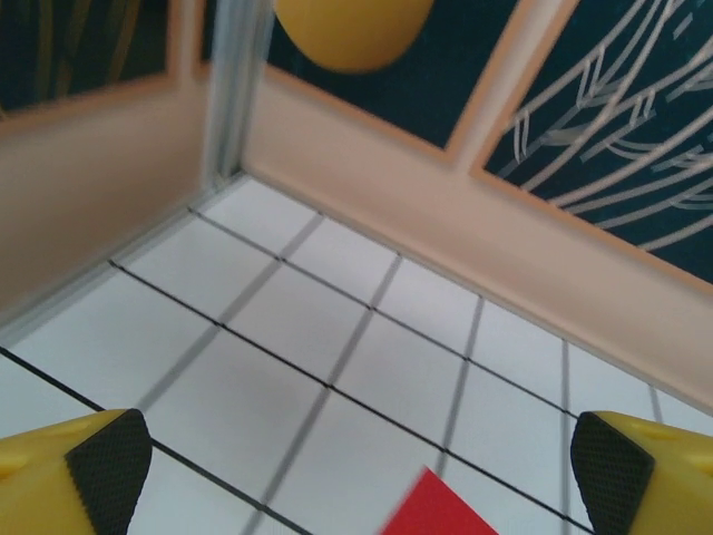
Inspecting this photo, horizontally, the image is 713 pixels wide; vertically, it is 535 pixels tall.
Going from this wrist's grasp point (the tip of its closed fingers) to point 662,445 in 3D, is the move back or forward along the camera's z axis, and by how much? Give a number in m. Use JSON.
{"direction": "back", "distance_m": 0.020}

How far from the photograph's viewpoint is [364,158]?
1.601 feet

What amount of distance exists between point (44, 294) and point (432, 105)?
14.69 inches

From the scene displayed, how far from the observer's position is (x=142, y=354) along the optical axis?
31.2cm

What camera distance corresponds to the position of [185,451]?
274mm

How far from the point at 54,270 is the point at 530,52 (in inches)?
17.10

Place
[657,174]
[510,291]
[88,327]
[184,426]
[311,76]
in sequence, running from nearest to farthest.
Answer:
[184,426], [88,327], [657,174], [311,76], [510,291]

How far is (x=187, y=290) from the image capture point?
366 mm

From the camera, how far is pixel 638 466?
7.4 cm

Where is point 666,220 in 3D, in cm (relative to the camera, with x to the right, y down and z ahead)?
(29.4, -4.7, 41.1)

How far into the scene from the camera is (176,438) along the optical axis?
0.278 meters

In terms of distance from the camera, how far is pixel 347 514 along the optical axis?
27.7 cm

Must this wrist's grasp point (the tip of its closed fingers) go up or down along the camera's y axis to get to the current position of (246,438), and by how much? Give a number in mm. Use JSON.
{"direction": "down", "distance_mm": 78}

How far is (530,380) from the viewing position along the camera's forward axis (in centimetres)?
41.5

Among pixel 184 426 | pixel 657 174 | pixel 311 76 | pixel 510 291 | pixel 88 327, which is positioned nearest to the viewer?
pixel 184 426

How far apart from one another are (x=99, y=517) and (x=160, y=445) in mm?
218

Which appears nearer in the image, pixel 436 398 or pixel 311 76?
pixel 436 398

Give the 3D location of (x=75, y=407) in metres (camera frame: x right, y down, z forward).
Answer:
(-0.174, 0.086, 0.272)

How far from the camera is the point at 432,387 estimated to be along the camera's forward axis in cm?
37.3

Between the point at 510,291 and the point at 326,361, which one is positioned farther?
the point at 510,291

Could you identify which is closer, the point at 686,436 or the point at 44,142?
the point at 686,436

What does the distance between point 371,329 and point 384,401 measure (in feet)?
0.238

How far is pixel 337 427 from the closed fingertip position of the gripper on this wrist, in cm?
24.0

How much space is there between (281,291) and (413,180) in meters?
0.195

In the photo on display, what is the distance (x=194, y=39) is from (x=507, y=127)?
304mm

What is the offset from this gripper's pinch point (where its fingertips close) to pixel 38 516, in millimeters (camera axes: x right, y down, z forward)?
(-48, 2, -29)

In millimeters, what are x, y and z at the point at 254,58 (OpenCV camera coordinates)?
(-104, -221, 458)
